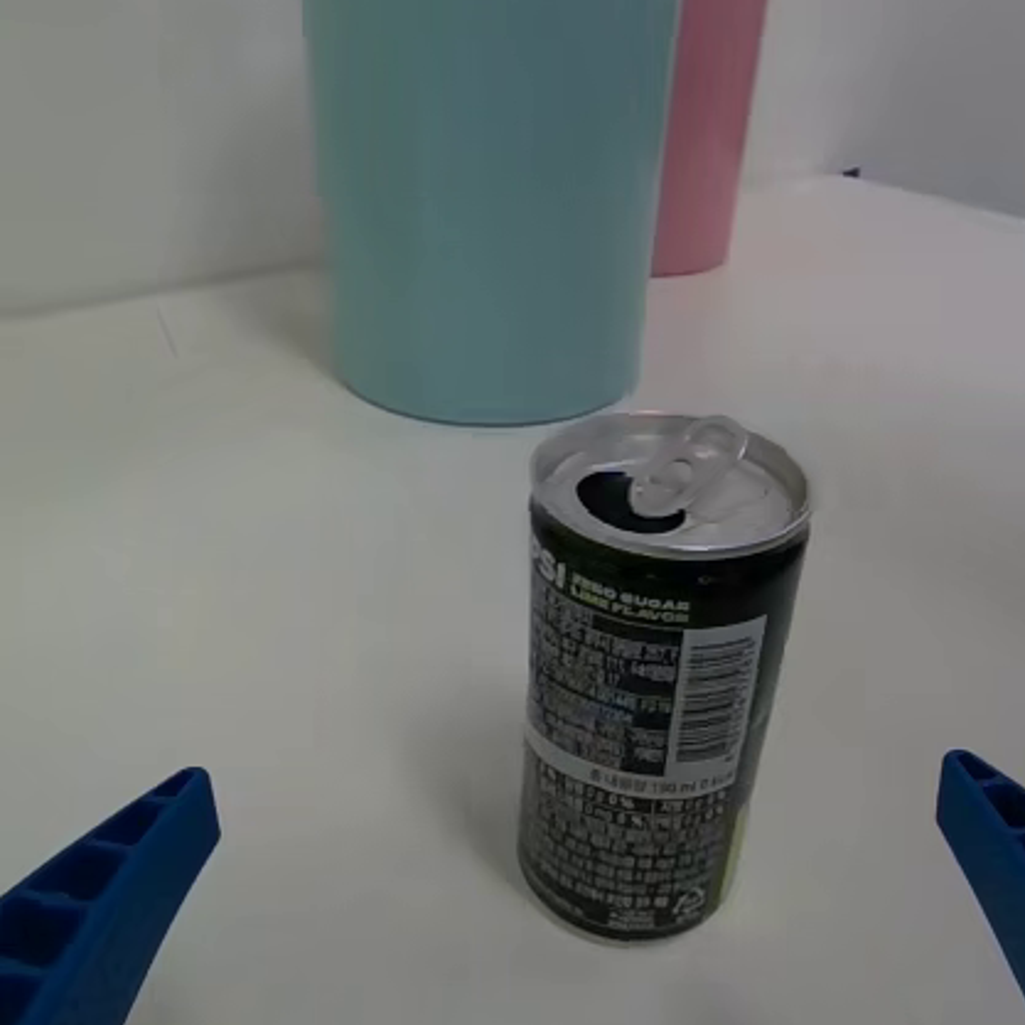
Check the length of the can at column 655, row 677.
Roughly 11.2 cm
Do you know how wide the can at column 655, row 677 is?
Roughly 4.8 cm
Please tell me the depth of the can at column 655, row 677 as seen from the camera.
Roughly 17.1 cm
